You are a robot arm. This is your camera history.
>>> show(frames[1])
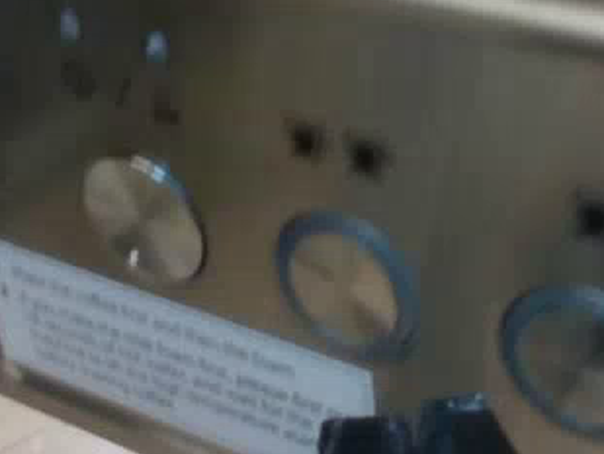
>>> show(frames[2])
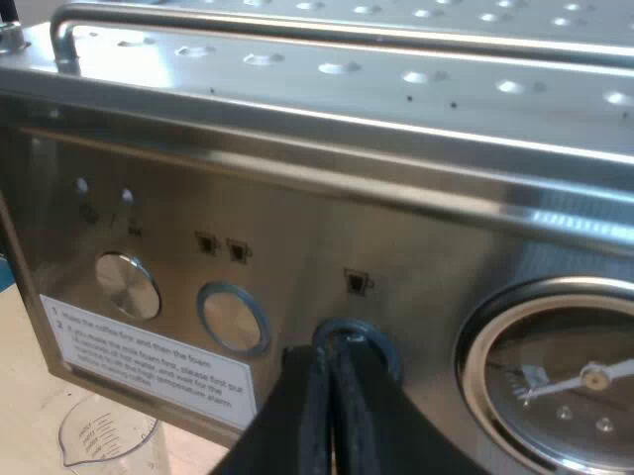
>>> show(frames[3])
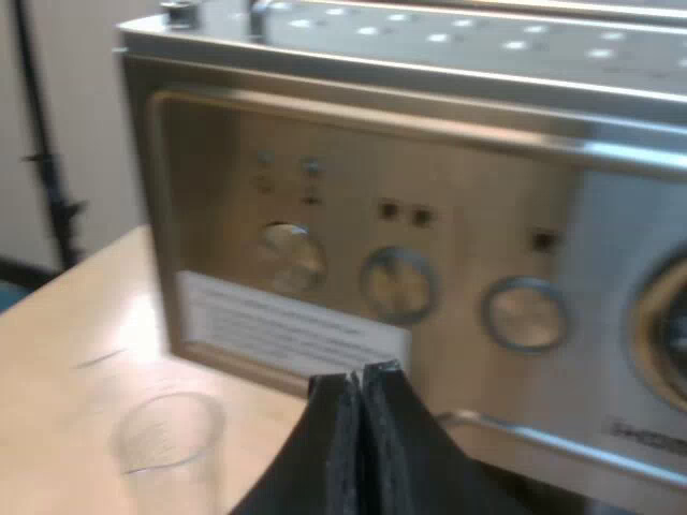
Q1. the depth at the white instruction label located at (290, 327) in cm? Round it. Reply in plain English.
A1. From where the picture was taken, the white instruction label located at (290, 327) is about 18cm away.

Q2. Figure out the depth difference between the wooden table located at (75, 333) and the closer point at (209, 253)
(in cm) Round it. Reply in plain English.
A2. Behind the point at (209, 253), at a greater camera distance, sits the wooden table located at (75, 333), by 40cm.

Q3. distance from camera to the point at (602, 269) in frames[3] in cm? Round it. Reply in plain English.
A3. The estimated depth of the point at (602, 269) in frames[3] from the camera is 14cm.

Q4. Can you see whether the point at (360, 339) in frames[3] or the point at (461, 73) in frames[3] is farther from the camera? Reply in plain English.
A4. Measured from the camera, the farther of the point at (360, 339) in frames[3] and the point at (461, 73) in frames[3] is the point at (360, 339) in frames[3].

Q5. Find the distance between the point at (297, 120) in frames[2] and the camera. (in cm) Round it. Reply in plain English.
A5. The estimated depth of the point at (297, 120) in frames[2] from the camera is 11cm.

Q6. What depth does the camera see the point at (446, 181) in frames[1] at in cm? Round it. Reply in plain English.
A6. The estimated depth of the point at (446, 181) in frames[1] from the camera is 13cm.

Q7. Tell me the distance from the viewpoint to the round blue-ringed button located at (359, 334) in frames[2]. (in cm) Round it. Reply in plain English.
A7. Relative to the camera, the round blue-ringed button located at (359, 334) in frames[2] sits at a depth of 12cm.

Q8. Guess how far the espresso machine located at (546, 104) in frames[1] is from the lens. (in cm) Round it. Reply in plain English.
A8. The range from the camera to the espresso machine located at (546, 104) in frames[1] is 11cm.

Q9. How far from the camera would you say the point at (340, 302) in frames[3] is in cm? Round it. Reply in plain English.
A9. Measured from the camera, the point at (340, 302) in frames[3] is 17cm away.

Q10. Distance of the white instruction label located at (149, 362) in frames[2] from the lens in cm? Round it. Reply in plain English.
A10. The white instruction label located at (149, 362) in frames[2] is at a depth of 16cm.

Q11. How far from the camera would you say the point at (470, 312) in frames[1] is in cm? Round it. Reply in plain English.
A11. The depth of the point at (470, 312) in frames[1] is 13cm.

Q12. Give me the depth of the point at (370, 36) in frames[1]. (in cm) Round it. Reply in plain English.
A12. The z-distance from the camera to the point at (370, 36) in frames[1] is 12cm.

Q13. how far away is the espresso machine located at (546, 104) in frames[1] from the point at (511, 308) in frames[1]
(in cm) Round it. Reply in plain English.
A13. Between the point at (511, 308) in frames[1] and the espresso machine located at (546, 104) in frames[1], the distance is 3cm.

